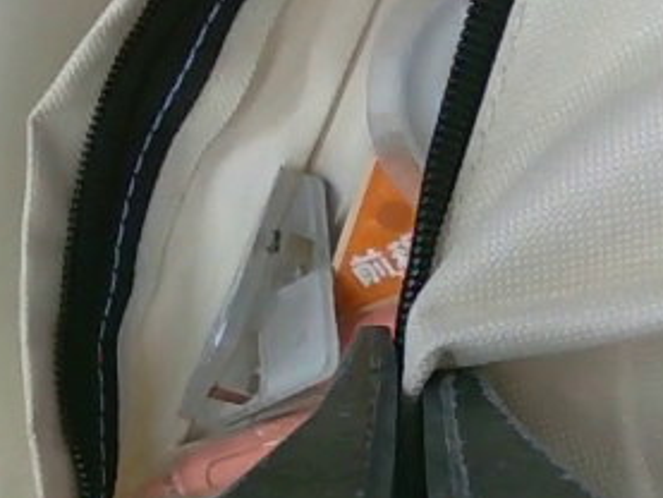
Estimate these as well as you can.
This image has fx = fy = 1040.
> Distance, the spot at (223,135) to the spot at (92,84) (cm)?
~2.4 centimetres
> From the camera, how far is the spot at (223,135) (cm)?
~18.0 centimetres
> What's the z-distance of the spot at (207,58) from the camera (cm)?
~17.2 centimetres
> How far is the spot at (264,350) from where the picture was taken (cm)?
~18.1 centimetres
> Find the depth of the spot at (92,84). Answer in cm.
~16.8 centimetres
